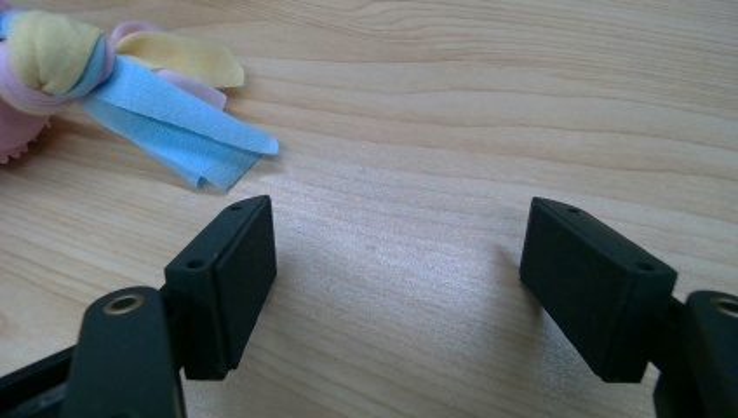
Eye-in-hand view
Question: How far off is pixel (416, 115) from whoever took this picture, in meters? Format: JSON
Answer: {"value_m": 0.130}

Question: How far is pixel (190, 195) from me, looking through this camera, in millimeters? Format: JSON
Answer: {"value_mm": 115}

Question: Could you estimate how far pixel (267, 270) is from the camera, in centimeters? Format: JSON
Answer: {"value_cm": 9.1}

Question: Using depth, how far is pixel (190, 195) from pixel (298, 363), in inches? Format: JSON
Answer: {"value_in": 2.4}

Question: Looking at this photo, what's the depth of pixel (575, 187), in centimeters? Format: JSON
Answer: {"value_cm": 11.6}

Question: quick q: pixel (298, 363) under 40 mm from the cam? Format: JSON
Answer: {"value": false}

